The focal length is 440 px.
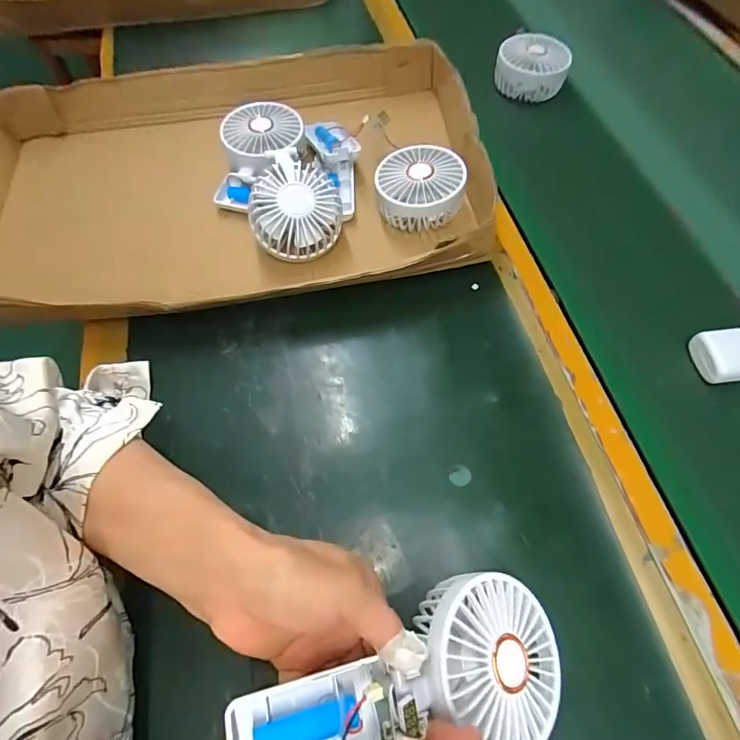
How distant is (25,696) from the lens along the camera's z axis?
0.19 metres

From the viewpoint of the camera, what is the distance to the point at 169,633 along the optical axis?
0.948 feet

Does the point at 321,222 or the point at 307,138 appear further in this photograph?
the point at 307,138

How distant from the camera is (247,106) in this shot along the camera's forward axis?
479mm

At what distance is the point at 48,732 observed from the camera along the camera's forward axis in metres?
0.19

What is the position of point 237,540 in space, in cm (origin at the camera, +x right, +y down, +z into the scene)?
(-6.7, 8.6, 22.4)

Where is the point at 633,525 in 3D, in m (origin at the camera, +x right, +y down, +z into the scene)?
(0.189, 0.111, 0.318)

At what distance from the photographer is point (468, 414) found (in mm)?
363

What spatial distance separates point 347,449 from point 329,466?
0.77 inches

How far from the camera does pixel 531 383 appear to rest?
373mm

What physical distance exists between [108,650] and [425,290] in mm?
349

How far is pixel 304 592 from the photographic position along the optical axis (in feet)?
0.68

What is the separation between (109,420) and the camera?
0.963 ft

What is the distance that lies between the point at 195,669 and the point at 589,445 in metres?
0.32

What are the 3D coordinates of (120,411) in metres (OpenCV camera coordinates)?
(-0.171, 0.029, 0.304)

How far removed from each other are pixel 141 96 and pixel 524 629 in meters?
0.65

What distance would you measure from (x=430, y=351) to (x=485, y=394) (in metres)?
0.06

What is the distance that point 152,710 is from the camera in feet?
0.89

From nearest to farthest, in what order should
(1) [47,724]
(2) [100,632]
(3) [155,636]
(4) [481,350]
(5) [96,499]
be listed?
(1) [47,724], (2) [100,632], (5) [96,499], (3) [155,636], (4) [481,350]

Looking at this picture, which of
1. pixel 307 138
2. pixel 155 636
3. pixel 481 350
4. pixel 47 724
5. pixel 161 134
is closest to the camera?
pixel 47 724

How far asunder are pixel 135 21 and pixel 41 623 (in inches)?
31.89

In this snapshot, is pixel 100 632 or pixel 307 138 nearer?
pixel 100 632

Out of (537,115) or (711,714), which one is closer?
(711,714)
